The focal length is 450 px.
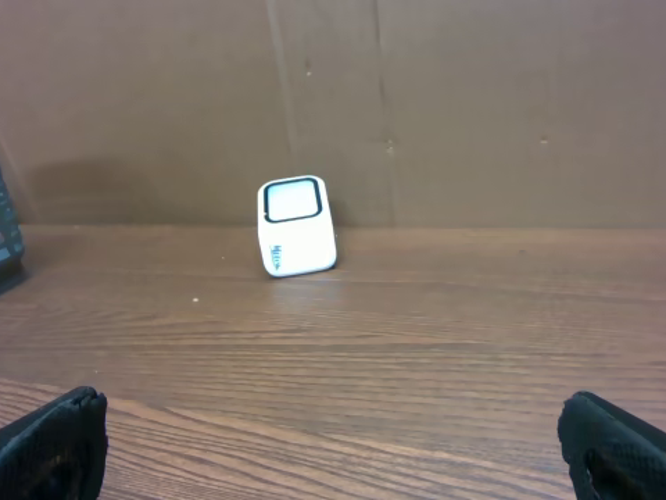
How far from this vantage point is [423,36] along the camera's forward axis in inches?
20.96

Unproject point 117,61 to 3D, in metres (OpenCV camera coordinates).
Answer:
(-0.333, -0.291, 0.700)

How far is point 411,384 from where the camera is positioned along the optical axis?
0.36 m

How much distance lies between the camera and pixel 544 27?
0.48 metres

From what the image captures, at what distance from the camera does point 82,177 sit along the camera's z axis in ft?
2.74

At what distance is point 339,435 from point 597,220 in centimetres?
43.5

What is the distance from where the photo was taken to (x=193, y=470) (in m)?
0.32

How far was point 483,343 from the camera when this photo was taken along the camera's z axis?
391mm

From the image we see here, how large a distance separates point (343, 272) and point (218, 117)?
321 mm

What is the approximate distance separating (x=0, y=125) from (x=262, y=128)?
0.56 metres

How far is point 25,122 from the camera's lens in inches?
32.54

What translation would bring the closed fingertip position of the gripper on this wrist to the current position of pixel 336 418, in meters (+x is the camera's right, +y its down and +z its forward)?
(0.000, 0.092, 0.243)

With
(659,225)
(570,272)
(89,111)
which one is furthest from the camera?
(89,111)

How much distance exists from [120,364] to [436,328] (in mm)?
306

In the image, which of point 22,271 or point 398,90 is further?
point 22,271

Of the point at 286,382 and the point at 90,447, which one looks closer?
the point at 90,447

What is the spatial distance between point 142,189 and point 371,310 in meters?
0.53

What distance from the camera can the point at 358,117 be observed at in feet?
1.98

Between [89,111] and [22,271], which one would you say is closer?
[22,271]

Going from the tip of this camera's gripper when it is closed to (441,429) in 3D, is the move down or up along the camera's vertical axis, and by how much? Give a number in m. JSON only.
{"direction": "down", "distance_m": 0.092}

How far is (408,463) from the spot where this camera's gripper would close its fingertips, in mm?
231

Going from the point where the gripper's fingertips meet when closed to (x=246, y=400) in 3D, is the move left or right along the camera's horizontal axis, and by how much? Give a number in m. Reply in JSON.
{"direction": "left", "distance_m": 0.073}

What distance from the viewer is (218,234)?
72.3 cm

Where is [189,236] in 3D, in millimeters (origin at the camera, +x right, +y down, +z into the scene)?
(-229, -21, 727)

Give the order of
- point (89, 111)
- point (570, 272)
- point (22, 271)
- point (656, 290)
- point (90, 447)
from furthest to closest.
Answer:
point (89, 111) → point (22, 271) → point (570, 272) → point (656, 290) → point (90, 447)

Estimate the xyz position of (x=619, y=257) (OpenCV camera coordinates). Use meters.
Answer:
(0.318, 0.009, 0.486)

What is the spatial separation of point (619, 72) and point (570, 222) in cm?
18.2
